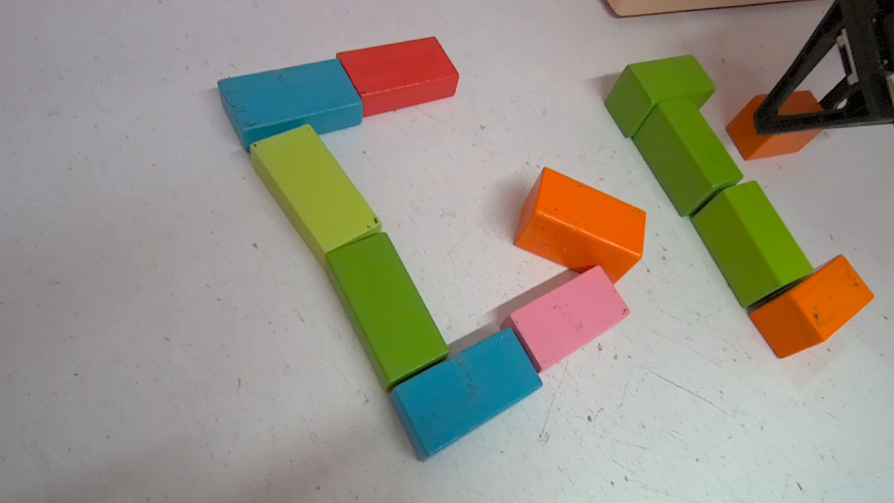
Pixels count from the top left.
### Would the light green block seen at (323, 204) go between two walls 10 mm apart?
No.

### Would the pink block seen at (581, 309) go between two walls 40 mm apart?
Yes.

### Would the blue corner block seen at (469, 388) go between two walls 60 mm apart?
Yes.

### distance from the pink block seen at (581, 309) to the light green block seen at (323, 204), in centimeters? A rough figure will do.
13 cm.

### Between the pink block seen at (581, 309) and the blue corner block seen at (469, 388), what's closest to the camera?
The blue corner block.

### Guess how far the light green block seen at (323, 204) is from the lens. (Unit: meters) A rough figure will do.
0.21 m.

